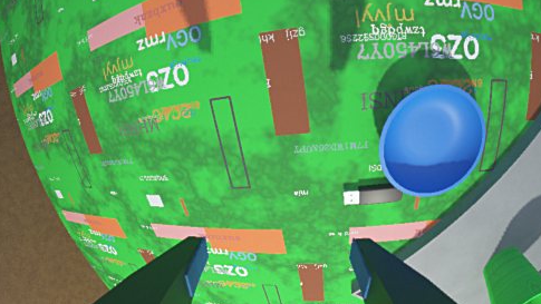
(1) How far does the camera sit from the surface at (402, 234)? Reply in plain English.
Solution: The estimated depth of the surface at (402, 234) from the camera is 20.8 cm.
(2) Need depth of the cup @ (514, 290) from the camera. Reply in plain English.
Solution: The cup @ (514, 290) lies at roughly 14.1 cm from the camera.
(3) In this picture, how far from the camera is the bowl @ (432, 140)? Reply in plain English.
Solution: The camera is separated from the bowl @ (432, 140) by 16.3 cm.
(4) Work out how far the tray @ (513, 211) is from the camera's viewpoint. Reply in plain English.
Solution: The z-distance from the camera to the tray @ (513, 211) is 17.0 cm.
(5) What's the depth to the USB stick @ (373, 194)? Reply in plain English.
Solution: From the viewpoint of this photo, the USB stick @ (373, 194) is 18.7 cm away.
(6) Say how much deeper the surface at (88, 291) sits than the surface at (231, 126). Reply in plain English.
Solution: Relative to the camera, the surface at (88, 291) is deeper than the surface at (231, 126) by 16.5 cm.
